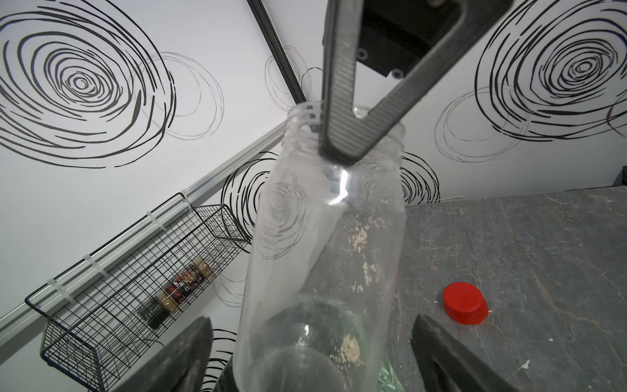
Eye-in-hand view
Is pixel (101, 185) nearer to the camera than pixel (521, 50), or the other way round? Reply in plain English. Pixel (101, 185) is closest.
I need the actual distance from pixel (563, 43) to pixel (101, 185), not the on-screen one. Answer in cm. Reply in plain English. About 92.8 cm, straight-line.
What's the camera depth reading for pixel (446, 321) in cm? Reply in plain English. 42.9 cm from the camera.
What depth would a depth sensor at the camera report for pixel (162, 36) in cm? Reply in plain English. It's 49.9 cm away.
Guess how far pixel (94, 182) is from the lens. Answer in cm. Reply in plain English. 39.2 cm.
